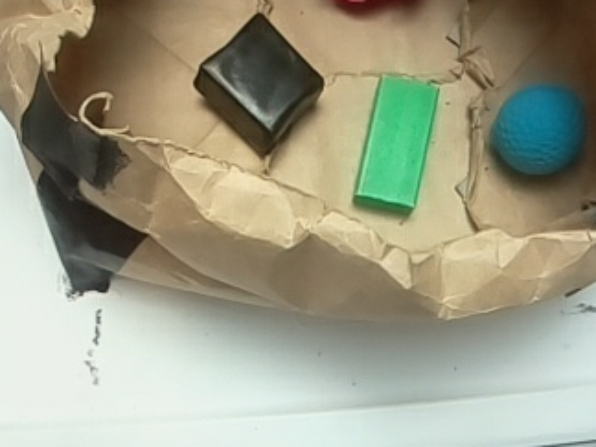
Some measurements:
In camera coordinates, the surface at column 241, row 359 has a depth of 29.0 cm.
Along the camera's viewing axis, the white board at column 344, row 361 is 29.0 cm out.
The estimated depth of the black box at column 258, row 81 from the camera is 29.6 cm.
